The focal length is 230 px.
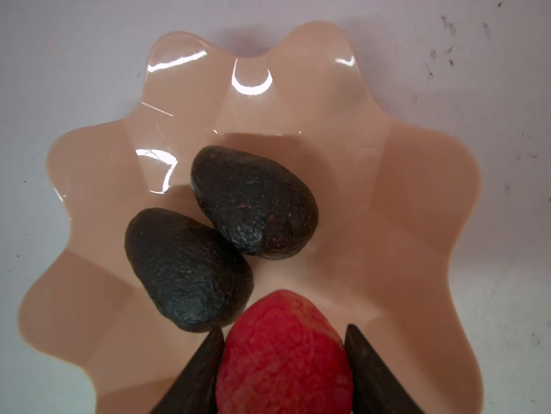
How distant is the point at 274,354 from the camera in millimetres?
72

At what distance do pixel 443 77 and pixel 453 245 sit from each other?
0.438 ft

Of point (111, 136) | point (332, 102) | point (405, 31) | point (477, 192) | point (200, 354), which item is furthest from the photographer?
point (405, 31)

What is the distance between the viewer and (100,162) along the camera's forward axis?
161 millimetres

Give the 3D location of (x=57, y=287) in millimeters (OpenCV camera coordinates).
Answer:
(-138, 48, 150)

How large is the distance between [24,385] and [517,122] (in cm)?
45.4

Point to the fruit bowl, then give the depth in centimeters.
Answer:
[249, 107], 16.4 centimeters

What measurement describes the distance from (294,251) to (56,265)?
0.154m

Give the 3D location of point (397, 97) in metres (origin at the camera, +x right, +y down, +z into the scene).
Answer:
(0.095, -0.080, 0.177)

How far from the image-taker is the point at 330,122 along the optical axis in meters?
0.146

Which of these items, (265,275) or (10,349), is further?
(10,349)

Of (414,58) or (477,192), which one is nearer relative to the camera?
(477,192)

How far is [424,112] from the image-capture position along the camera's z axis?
0.564 feet

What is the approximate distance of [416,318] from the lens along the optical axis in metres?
0.118

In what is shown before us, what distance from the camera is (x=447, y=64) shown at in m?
0.172

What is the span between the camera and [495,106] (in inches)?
6.41

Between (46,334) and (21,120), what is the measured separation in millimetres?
233

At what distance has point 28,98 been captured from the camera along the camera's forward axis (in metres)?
0.254
